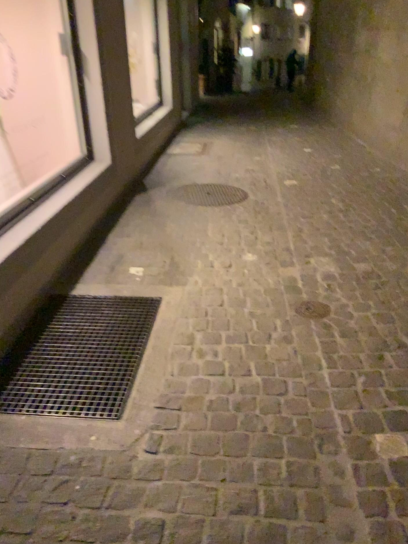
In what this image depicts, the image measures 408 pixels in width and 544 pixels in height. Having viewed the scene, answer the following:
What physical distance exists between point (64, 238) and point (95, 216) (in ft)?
1.85

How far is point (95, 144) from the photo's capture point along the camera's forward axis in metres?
3.78

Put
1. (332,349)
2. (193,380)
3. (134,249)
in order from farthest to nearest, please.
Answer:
(134,249)
(332,349)
(193,380)

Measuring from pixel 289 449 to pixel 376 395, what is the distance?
1.49 ft

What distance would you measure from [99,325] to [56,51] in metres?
2.31

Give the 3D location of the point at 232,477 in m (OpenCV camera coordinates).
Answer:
(0.09, 0.67, 1.51)

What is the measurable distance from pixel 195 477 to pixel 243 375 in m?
0.54

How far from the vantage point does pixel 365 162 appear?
470 cm

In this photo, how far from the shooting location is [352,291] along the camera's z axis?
2538 mm

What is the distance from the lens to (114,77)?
384 centimetres

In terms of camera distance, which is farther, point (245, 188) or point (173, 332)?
point (245, 188)

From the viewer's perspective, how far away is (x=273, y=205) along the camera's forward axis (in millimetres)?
3772

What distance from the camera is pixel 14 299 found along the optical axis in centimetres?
230

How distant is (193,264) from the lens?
113 inches

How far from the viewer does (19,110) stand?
3.58 m

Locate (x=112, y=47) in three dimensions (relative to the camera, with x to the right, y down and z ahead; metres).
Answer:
(-0.74, -1.81, 3.70)

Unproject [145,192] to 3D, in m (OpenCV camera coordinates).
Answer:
(-0.52, -0.70, 4.09)

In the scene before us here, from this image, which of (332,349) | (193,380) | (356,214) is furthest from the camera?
(356,214)

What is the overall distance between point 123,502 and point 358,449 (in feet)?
2.64

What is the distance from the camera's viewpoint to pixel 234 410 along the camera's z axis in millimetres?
1785

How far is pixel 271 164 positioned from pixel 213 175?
711 mm

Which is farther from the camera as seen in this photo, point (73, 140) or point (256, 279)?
point (73, 140)

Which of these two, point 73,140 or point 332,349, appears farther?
point 73,140
